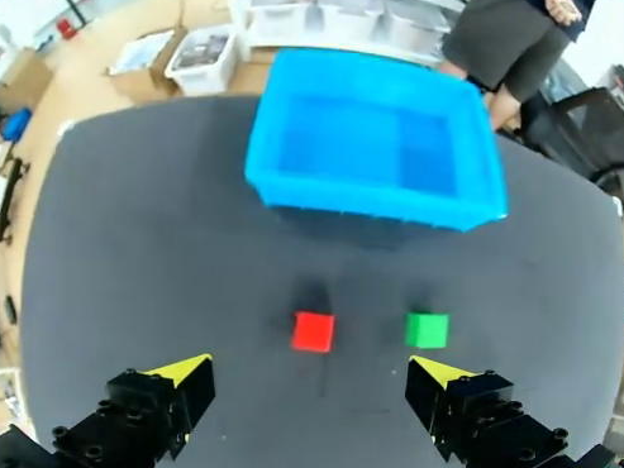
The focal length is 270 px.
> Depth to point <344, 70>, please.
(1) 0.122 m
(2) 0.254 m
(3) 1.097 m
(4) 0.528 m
2
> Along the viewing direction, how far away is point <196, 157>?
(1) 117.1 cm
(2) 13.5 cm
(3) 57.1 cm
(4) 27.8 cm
4
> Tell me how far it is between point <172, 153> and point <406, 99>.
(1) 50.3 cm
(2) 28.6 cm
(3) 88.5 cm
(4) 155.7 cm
2
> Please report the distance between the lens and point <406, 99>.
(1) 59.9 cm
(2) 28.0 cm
2
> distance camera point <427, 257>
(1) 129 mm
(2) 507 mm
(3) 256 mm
3
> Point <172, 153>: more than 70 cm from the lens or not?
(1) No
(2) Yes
1
